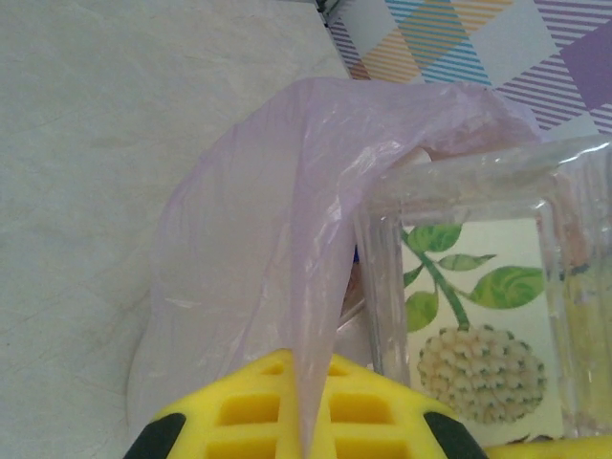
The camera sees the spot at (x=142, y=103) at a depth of 40.4 cm.
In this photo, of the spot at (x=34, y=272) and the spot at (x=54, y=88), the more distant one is the spot at (x=54, y=88).
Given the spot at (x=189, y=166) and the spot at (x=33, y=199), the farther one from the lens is the spot at (x=189, y=166).
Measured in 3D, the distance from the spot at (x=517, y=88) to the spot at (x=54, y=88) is 57.7 cm.
